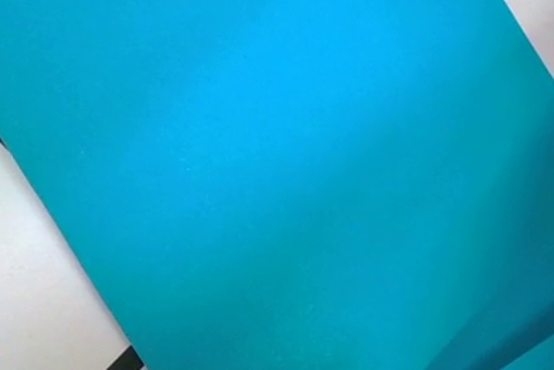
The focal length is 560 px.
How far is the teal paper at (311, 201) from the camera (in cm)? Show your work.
Actual span ≈ 9.4 cm
Opposite edges: (121, 323), (537, 57)
Span in pixels = √((537 − 121)² + (323 − 57)²) = 494 px
Depth = focal length × actual span ÷ span in pixels = 560 × 9.4 ÷ 494 = 10.7 cm
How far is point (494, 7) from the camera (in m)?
0.112
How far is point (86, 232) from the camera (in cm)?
9.2
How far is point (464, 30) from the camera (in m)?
0.110
